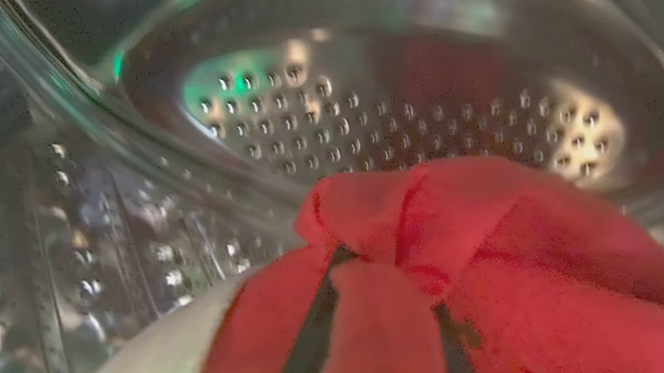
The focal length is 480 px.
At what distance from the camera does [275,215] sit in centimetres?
34.2

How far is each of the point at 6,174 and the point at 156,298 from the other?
91 millimetres

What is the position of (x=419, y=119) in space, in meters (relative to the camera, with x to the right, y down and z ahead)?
(0.054, -0.041, 0.295)

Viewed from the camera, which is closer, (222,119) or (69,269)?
(69,269)

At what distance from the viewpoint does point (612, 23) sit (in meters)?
0.233

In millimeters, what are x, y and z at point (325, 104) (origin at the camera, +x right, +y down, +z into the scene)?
(-4, -51, 303)

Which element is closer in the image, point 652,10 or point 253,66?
point 652,10

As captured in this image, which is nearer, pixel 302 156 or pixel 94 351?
pixel 94 351

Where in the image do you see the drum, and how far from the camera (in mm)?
(395, 114), 297 mm

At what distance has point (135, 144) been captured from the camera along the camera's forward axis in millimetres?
318

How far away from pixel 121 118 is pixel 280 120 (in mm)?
97

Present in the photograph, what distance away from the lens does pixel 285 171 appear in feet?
1.092

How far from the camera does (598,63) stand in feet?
0.810

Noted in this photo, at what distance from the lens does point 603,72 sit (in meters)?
0.249

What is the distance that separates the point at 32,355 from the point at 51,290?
31mm

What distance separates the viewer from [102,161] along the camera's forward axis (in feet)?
0.964

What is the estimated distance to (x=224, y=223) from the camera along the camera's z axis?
327 millimetres

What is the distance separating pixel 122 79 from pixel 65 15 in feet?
0.146
